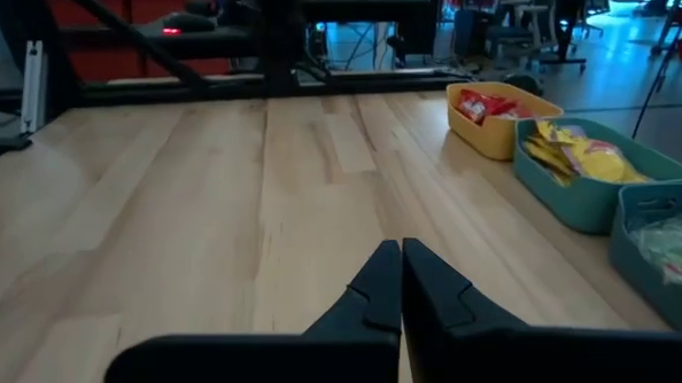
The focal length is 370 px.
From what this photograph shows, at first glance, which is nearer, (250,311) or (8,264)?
(250,311)

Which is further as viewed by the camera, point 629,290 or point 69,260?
point 69,260

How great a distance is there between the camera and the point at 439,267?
8.3cm

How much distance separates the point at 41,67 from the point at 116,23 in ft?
0.42

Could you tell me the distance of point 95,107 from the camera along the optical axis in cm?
66.0

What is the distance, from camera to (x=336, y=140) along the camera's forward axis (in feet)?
1.72

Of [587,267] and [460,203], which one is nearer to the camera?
[587,267]

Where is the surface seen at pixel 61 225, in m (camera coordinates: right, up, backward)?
(-0.262, -0.032, -0.358)

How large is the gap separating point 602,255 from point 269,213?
0.989ft

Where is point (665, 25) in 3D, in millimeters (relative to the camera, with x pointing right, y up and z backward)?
(3813, 1952, -4218)

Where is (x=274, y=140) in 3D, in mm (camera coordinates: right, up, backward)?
(-91, 71, -527)

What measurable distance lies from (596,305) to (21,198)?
0.54m

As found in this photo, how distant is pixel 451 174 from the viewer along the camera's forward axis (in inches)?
17.13

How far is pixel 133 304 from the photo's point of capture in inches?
10.75

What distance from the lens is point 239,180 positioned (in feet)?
1.41

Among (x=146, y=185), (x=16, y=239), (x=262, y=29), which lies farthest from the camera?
(x=262, y=29)

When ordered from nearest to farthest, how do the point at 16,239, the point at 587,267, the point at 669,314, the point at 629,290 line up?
the point at 669,314 → the point at 629,290 → the point at 587,267 → the point at 16,239

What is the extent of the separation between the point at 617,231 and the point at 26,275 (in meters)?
0.46

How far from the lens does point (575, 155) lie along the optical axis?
1.154ft

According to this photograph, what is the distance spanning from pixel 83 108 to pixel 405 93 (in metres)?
0.57

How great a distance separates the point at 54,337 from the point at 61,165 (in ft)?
0.96

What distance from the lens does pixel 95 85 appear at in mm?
707

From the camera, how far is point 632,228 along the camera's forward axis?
0.29m
